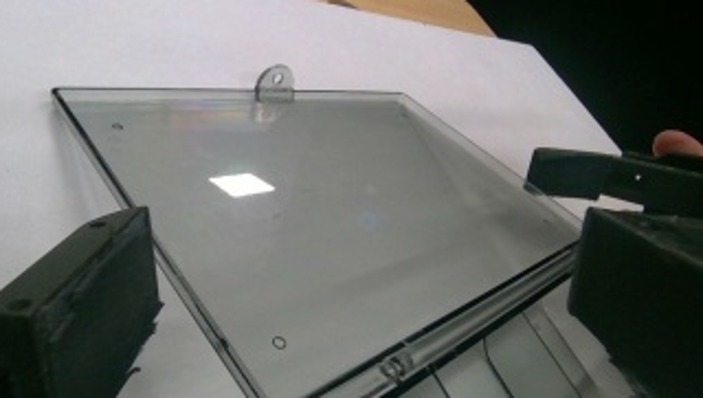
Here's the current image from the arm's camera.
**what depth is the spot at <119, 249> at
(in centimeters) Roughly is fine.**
about 7 cm

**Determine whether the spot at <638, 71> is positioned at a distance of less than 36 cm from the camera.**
no

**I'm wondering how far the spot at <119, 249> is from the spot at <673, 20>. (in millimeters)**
about 998 mm

